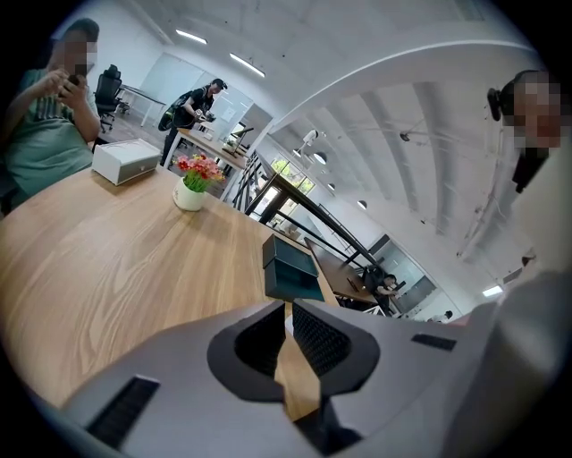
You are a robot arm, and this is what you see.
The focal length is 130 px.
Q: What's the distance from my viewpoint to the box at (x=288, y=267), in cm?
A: 50.3 cm
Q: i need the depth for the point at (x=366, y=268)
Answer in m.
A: 1.694 m
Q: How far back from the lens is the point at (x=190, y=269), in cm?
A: 28.3 cm
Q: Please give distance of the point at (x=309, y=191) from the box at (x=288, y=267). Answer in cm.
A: 707.3 cm
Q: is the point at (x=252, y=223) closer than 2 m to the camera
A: Yes
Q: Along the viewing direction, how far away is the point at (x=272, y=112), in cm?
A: 385.5 cm
